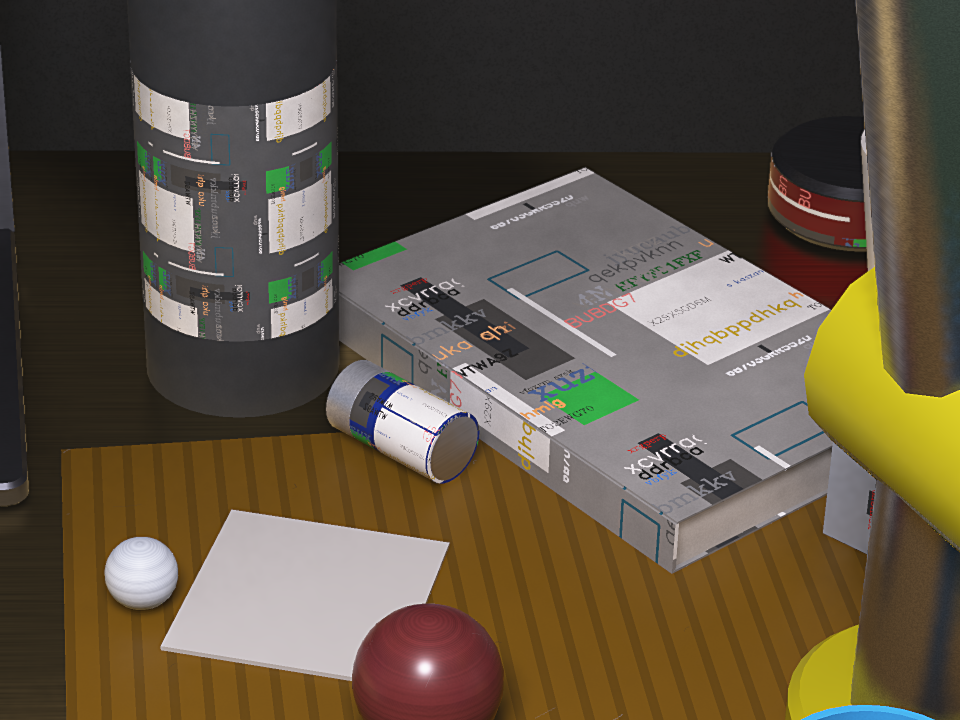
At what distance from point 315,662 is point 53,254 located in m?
0.344

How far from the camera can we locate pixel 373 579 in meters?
1.111

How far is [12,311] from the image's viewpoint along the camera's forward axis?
126.0cm

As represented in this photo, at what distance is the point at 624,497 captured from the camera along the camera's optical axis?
1130mm

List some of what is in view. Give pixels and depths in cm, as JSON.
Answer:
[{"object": "tile", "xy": [299, 592], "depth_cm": 110.3}, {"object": "book", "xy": [607, 359], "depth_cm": 121.0}]

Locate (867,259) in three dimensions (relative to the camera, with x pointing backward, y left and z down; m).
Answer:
(-1.304, -0.185, -0.048)

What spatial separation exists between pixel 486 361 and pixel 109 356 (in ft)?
0.587

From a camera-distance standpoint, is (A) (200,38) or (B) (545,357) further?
(B) (545,357)

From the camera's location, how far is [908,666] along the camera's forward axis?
0.960 metres

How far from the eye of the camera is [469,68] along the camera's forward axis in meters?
1.573

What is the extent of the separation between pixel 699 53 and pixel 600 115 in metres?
0.069

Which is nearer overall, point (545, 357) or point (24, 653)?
point (24, 653)

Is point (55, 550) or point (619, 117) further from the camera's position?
point (619, 117)

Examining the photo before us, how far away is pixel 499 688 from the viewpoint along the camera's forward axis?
100.7 centimetres

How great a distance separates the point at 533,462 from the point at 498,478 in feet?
0.055

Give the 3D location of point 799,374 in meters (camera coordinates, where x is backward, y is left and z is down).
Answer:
(-1.203, -0.141, 0.006)

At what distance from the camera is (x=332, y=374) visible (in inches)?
48.63

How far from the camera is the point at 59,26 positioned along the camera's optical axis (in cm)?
155.0
